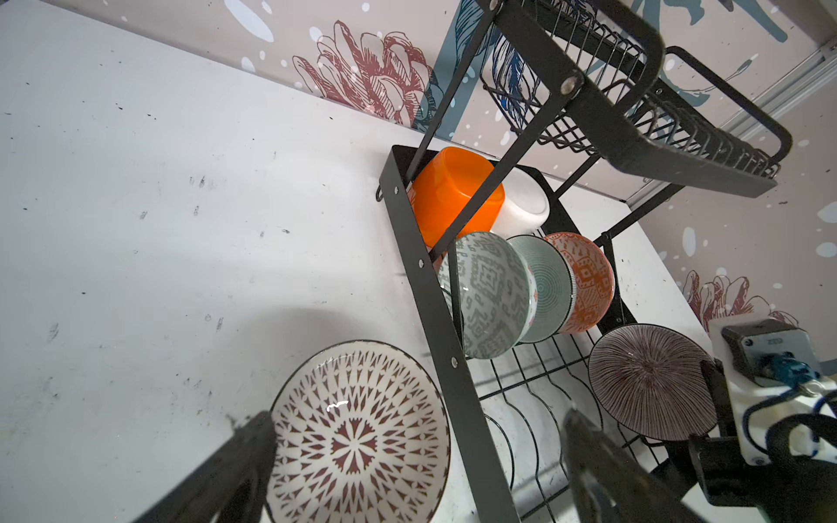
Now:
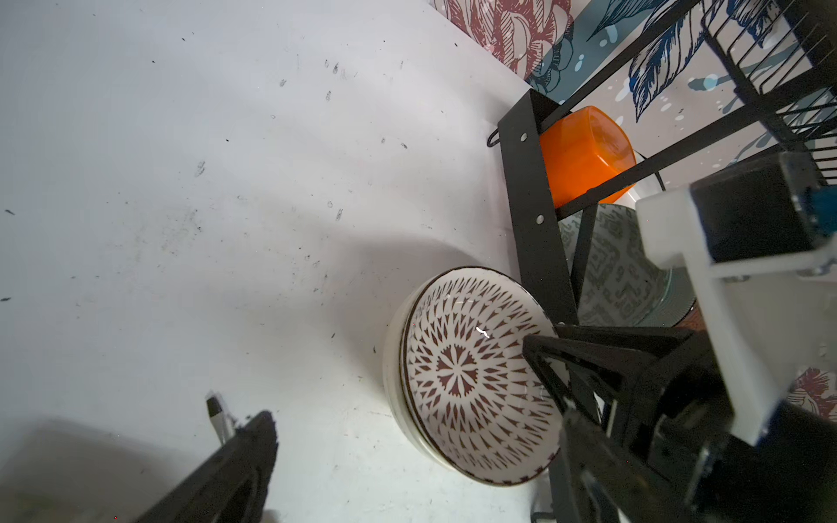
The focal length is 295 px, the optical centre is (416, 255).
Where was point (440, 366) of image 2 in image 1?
[335, 448]
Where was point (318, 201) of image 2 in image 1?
[194, 319]
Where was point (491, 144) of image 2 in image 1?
[378, 198]
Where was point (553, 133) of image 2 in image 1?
[427, 176]
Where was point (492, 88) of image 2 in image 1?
[373, 146]
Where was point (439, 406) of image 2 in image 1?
[333, 492]
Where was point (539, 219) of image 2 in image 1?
[420, 263]
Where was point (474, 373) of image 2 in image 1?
[373, 441]
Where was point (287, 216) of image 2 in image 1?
[160, 346]
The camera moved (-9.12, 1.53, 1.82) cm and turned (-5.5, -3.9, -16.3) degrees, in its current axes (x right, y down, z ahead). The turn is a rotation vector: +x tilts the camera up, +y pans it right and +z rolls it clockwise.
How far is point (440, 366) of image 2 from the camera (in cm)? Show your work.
Match in image 1: (335, 448)
Lens distortion: small, but non-square pixels can throw off triangulation
Depth by eye: about 20.8 cm
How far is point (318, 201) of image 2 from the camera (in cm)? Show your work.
Match in image 1: (194, 319)
Lens distortion: small
Corrected for the turn = (194, 319) rotated by (5.5, 3.9, 16.3) degrees = (220, 230)
Shift in x = 220 - 318 = -98 px
Pixels from centre = 220 - 416 = -196 px
Depth = (focal length * move right - pixels from centre * move ahead) / shift = (295 * (-9.12) - (-196) * 1.82) / (-98) = (-2690.4 - (-356.72)) / (-98) = -2333.68 / (-98) = 23.8 cm
